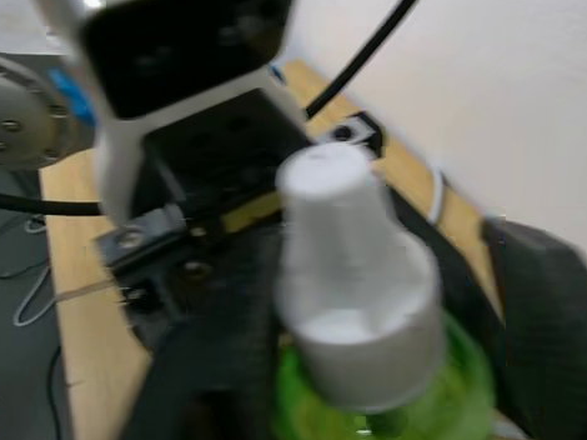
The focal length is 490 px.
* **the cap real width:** 27 millimetres
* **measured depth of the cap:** 73 millimetres
